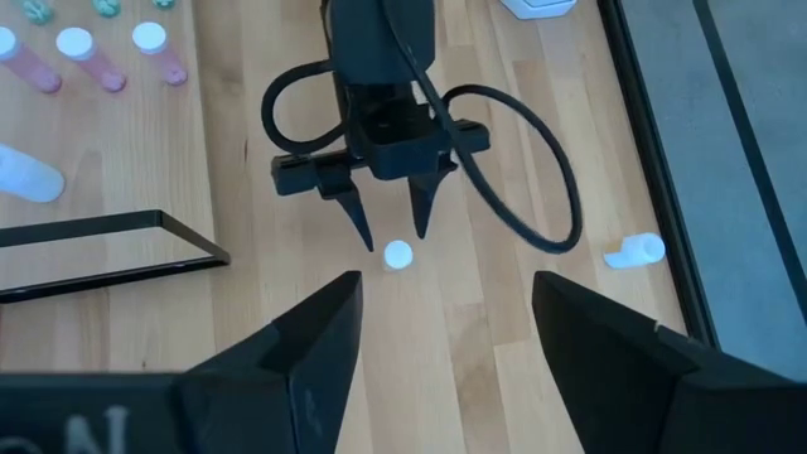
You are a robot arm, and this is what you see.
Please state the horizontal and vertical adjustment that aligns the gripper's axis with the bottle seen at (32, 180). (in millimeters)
316 millimetres left, then 27 millimetres down
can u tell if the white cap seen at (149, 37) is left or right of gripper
left
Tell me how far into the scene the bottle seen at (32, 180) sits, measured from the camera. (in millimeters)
331 millimetres
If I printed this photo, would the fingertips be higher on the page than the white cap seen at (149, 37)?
no
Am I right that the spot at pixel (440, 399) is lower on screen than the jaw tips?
yes
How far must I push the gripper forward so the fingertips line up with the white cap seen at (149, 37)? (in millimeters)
284 millimetres
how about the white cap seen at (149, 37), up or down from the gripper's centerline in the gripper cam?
up
